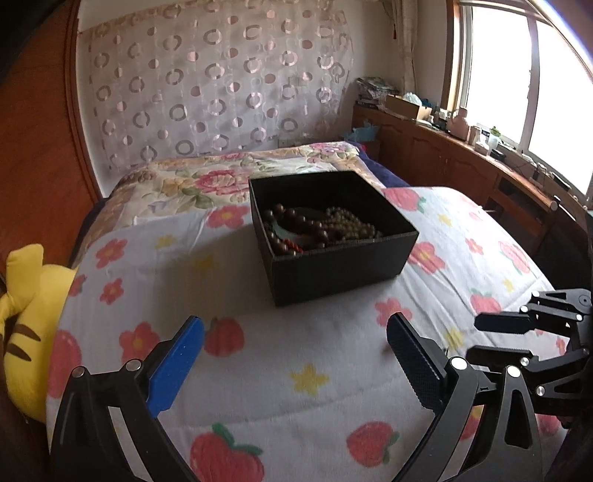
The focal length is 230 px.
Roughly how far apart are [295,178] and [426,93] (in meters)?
2.111

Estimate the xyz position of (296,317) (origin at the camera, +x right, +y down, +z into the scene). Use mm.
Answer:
(0, 53, 179)

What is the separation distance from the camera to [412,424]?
110 mm

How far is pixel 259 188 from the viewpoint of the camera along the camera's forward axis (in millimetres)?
237

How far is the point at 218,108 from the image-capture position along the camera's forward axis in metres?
1.516

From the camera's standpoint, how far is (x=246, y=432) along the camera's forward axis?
0.111 m

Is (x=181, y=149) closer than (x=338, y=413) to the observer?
No

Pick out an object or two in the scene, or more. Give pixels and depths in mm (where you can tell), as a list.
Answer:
- yellow plush toy (26,323)
- black open box (334,237): 232 mm
- wooden cabinet (463,156): 1013 mm
- wooden headboard (33,156)

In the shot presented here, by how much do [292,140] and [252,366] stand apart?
209.2 cm

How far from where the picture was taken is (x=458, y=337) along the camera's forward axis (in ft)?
0.522

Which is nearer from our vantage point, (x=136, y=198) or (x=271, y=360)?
(x=271, y=360)

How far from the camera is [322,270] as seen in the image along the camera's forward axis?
16.7 centimetres

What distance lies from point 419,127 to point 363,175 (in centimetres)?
78.2

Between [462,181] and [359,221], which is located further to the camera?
[462,181]

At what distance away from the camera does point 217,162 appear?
1108mm

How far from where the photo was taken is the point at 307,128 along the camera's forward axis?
1.865m

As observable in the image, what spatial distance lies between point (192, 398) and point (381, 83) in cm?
243.7

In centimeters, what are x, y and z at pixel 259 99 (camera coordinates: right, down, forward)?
(-30.8, -127.8, 158.1)
